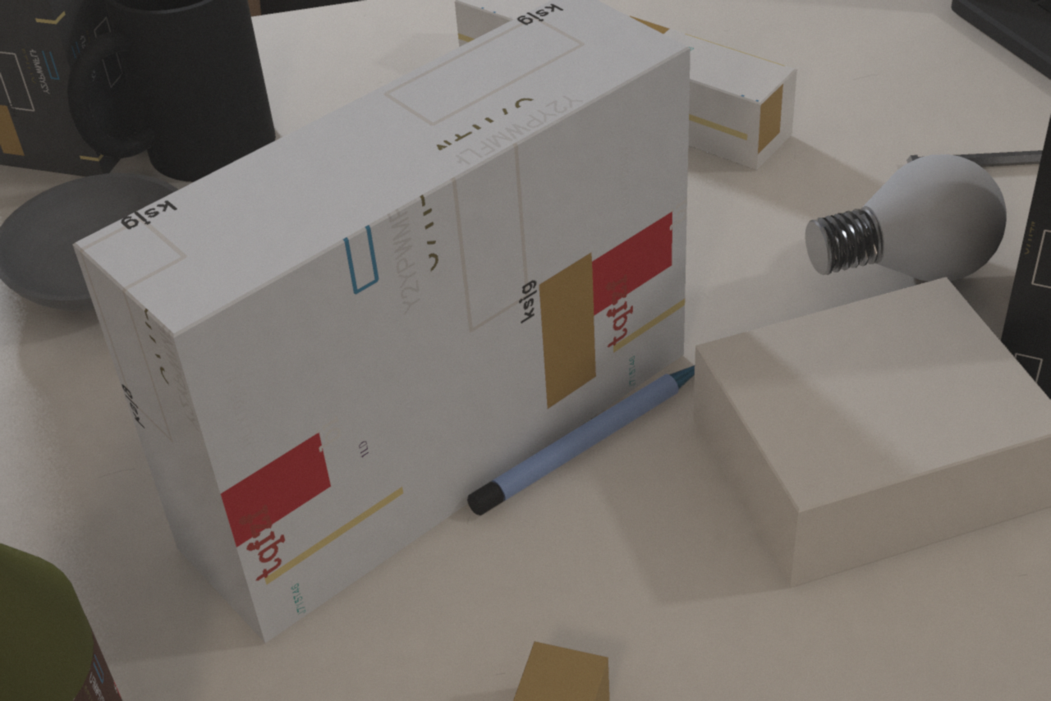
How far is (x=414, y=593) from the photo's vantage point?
1.851 ft

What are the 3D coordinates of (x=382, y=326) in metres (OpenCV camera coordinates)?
(-0.049, -0.008, 0.506)

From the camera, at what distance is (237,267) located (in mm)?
466

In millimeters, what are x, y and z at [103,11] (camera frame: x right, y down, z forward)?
(-211, -169, 743)

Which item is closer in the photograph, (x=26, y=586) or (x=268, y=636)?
(x=26, y=586)

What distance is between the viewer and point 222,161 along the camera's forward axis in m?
0.76

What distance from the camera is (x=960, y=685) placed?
52.1 cm

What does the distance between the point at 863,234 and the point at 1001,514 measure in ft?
0.46

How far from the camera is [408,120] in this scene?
51.9 centimetres

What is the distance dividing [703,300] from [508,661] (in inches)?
8.27

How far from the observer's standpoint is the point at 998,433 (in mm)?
547

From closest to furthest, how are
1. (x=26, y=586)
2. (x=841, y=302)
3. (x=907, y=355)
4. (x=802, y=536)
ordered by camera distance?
(x=26, y=586) < (x=802, y=536) < (x=907, y=355) < (x=841, y=302)

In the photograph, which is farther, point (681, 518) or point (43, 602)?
point (681, 518)

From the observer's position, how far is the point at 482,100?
1.723 ft

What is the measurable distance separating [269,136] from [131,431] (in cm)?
20.5

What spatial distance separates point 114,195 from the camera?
731 millimetres

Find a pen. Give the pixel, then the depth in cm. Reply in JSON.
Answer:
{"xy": [577, 442], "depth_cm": 60.5}

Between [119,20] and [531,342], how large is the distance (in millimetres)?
285
